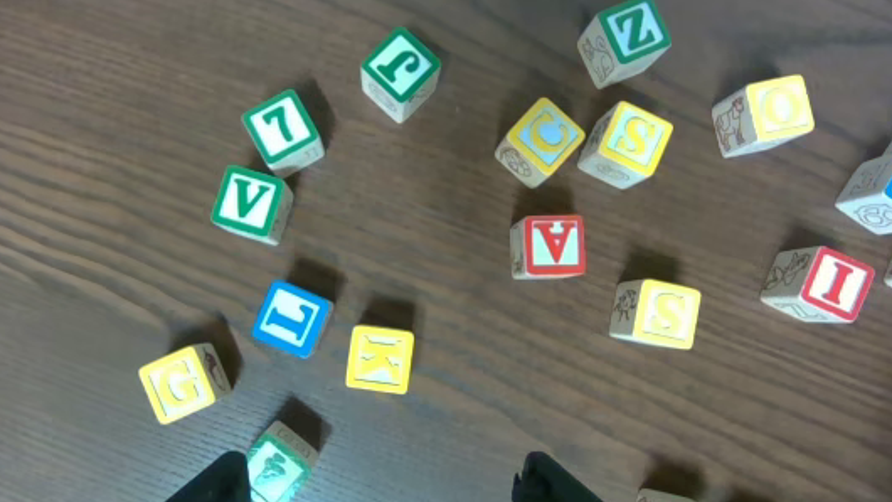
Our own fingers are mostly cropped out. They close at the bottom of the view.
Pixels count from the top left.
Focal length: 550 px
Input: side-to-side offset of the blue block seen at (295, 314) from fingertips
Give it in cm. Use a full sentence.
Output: The TCP must translate sideways to align with the blue block seen at (295, 314), by 4.0 cm left.
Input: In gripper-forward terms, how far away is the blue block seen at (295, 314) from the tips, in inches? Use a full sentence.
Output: The gripper's remaining advance to be level with the blue block seen at (295, 314) is 6.4 in.
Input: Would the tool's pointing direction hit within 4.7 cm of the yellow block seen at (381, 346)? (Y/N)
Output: N.
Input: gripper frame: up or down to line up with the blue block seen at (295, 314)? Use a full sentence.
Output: In the tool frame, the vertical direction toward the blue block seen at (295, 314) is down.
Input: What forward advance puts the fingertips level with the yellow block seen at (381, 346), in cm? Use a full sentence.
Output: Along where the gripper points, the separation between its tips and the yellow block seen at (381, 346) is 15.5 cm.
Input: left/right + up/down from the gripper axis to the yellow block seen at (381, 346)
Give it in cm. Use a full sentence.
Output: The sideways and vertical offset from the gripper's axis to the yellow block seen at (381, 346) is 0.1 cm right and 6.8 cm down.
